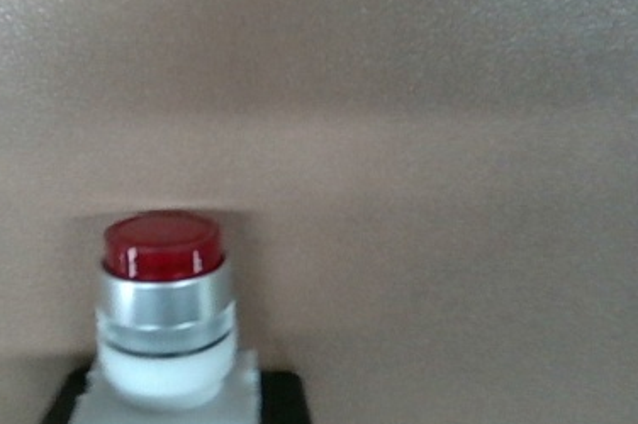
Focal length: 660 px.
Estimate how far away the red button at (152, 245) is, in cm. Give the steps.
True size ≈ 2.3 cm
Edge pixels: (106, 245), (221, 245)
Apparent size = 221 - 106 = 115 px
Distance from the camera = focal length * true size / apparent size = 660 * 2.3 / 115 = 13.2 cm
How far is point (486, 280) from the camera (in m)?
0.149
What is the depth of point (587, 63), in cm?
13.6
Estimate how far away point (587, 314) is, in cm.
15.1
